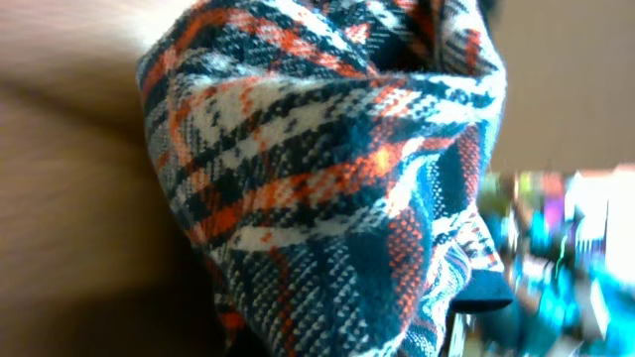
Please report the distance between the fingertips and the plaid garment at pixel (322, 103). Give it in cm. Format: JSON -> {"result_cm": 5.7}
